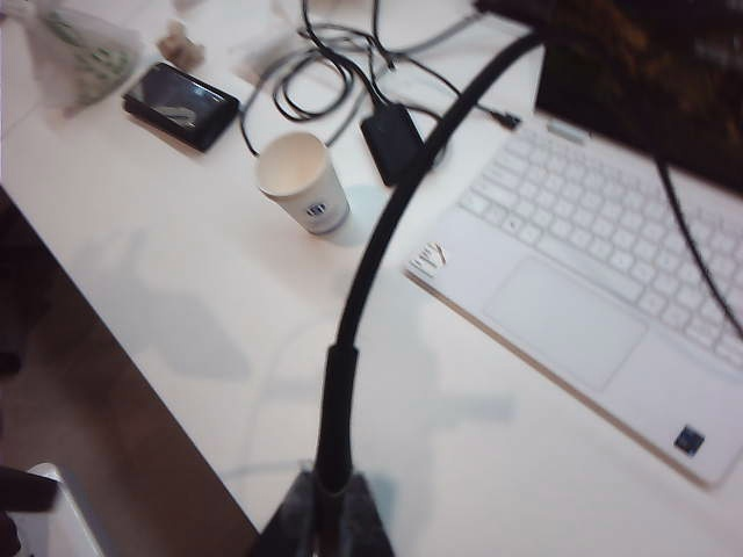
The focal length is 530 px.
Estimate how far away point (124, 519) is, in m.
1.31
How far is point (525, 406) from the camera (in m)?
0.43
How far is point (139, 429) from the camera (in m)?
1.41
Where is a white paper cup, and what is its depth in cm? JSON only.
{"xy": [297, 176], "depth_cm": 50.1}
